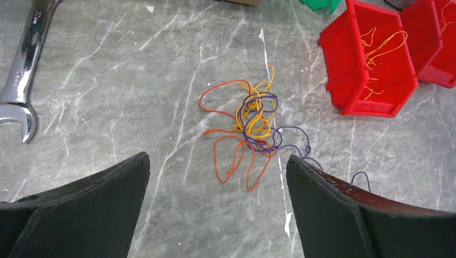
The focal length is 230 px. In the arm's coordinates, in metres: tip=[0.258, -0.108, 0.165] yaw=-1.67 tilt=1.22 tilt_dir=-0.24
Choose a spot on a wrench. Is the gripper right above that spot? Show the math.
Wrench: at (16, 110)
Spot straight below the gripper: (177, 179)
Offset right in the image ≈ -0.174 m
Offset up in the image ≈ 0.062 m
Image right, in the arm's axes = (cos(yaw), sin(yaw)) = (cos(-1.67), sin(-1.67)) = (-0.099, -0.995)
Image up, in the arm's axes = (-sin(yaw), cos(yaw)) = (0.995, -0.099)
Move = offset right × image right + offset up × image up = -0.174 × (-0.099, -0.995) + 0.062 × (0.995, -0.099) = (0.079, 0.167) m
New position = tip + move = (0.258, -0.108) + (0.079, 0.167) = (0.337, 0.059) m
Distance to move = √(0.079² + 0.167²) = 0.185 m
Lined up (within 0.02 m)? 0.185 ≥ 0.02, so no
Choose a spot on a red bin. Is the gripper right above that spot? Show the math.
Red bin: at (350, 76)
Spot straight below the gripper: (177, 179)
Offset right in the image ≈ 0.245 m
Offset up in the image ≈ 0.160 m
Image right, in the arm's axes = (cos(yaw), sin(yaw)) = (cos(-1.67), sin(-1.67)) = (-0.099, -0.995)
Image up, in the arm's axes = (-sin(yaw), cos(yaw)) = (0.995, -0.099)
Move = offset right × image right + offset up × image up = 0.245 × (-0.099, -0.995) + 0.160 × (0.995, -0.099) = (0.135, -0.260) m
New position = tip + move = (0.258, -0.108) + (0.135, -0.260) = (0.393, -0.368) m
Distance to move = √(0.135² + (-0.260)²) = 0.293 m
Lined up (within 0.02 m)? 0.293 ≥ 0.02, so no
